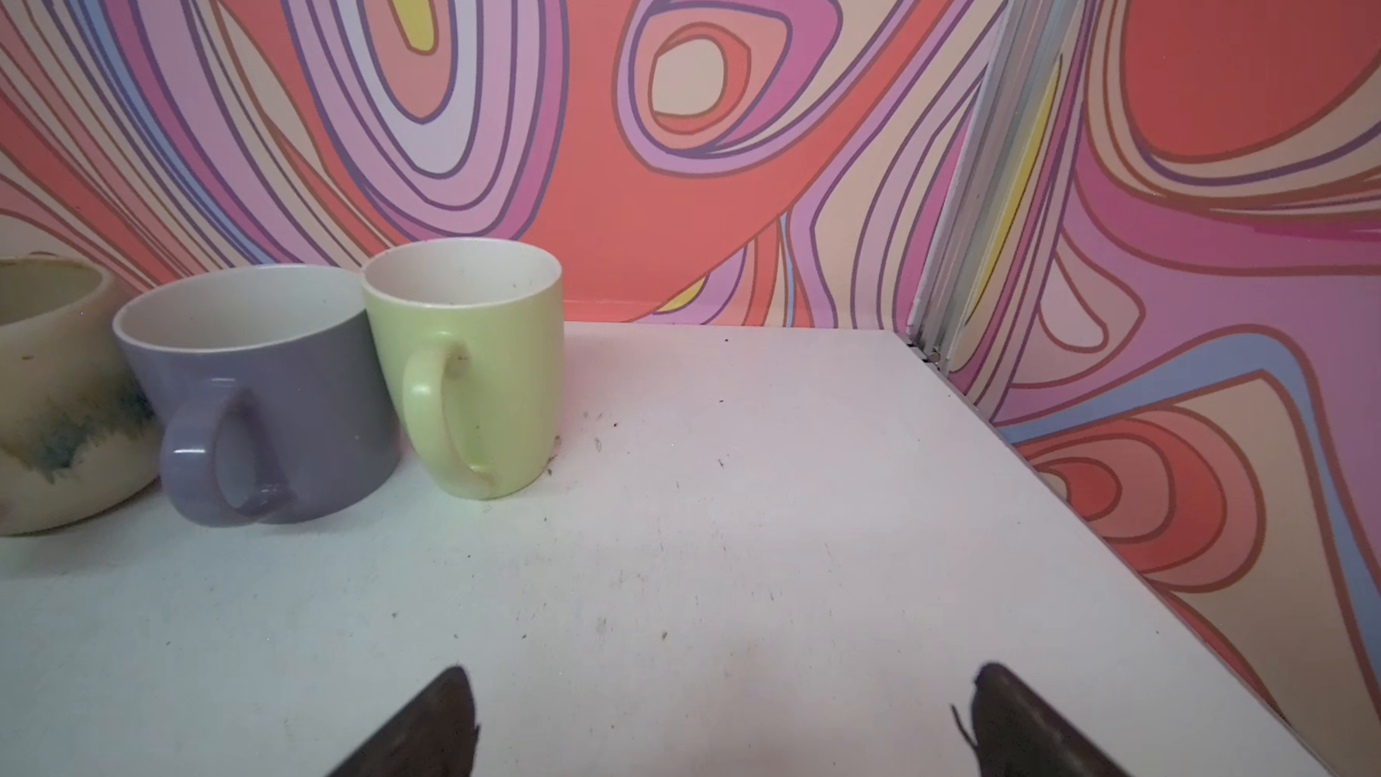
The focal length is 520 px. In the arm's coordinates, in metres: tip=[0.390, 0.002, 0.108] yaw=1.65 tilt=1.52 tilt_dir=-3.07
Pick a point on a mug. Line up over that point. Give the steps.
Mug: at (489, 367)
Spot straight below the gripper: below the image
Gap right in the image ≈ -0.099 m
Gap up in the image ≈ 0.141 m
Image right, in the arm's axes = (cos(yaw), sin(yaw)) = (cos(1.65), sin(1.65)) = (-0.079, 0.997)
Image up, in the arm's axes = (-sin(yaw), cos(yaw)) = (-0.997, -0.079)
Move = gap right × image right + gap up × image up = -0.099 × (-0.079, 0.997) + 0.141 × (-0.997, -0.079) = (-0.133, -0.110) m
Goal = tip + move = (0.390, 0.002) + (-0.133, -0.110) = (0.257, -0.108) m
Distance to move = √((-0.133)² + (-0.110)²) = 0.173 m
Already lined up (within 0.02 m)? 0.173 ≥ 0.02, so no
